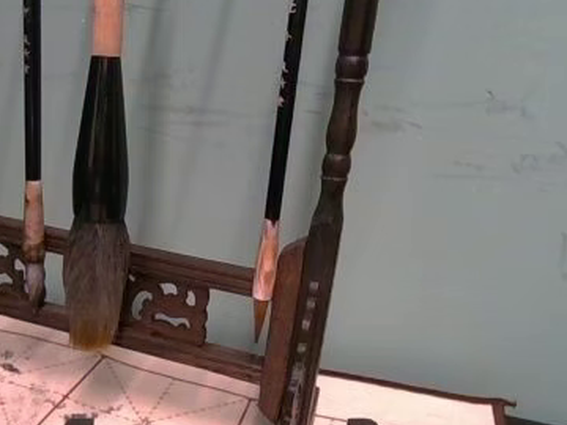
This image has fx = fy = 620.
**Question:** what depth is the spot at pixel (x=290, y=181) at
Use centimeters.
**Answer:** I'd say 39.3 cm.

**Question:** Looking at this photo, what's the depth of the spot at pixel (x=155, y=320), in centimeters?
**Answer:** Approximately 31.2 cm.

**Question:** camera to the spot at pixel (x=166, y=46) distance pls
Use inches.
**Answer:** Looks like 15.0 in.

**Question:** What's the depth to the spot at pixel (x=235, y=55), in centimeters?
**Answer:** The depth is 37.7 cm.

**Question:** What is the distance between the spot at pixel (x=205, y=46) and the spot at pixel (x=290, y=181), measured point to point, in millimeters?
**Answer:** Looks like 98 mm.

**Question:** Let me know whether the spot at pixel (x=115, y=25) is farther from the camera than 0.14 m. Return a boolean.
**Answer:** true

